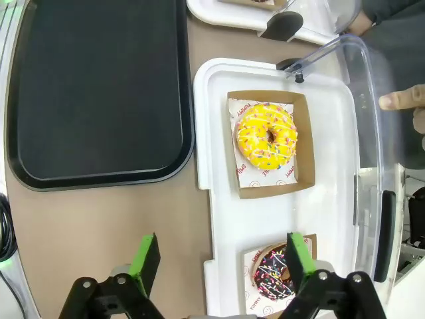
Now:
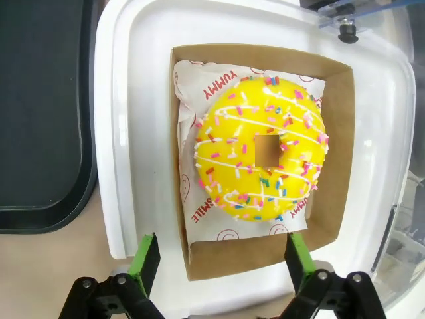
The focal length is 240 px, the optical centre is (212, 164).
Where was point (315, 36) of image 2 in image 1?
[286, 82]
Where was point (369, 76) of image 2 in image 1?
[320, 99]
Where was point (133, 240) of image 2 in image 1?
[211, 178]
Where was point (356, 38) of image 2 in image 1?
[303, 80]
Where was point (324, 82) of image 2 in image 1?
[292, 105]
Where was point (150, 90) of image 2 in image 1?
[216, 110]
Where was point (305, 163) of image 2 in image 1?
[286, 138]
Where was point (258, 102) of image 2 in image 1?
[262, 112]
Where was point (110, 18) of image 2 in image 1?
[199, 79]
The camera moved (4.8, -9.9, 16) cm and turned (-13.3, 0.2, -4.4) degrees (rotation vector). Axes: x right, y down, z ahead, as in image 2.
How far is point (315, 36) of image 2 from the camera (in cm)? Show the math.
Match in image 1: (286, 82)
Lens distortion: too large to triangulate
Estimated depth ≈ 15.5 cm
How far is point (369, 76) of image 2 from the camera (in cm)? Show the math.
Match in image 1: (320, 99)
Lens distortion: too large to triangulate
Estimated depth ≈ 18.5 cm
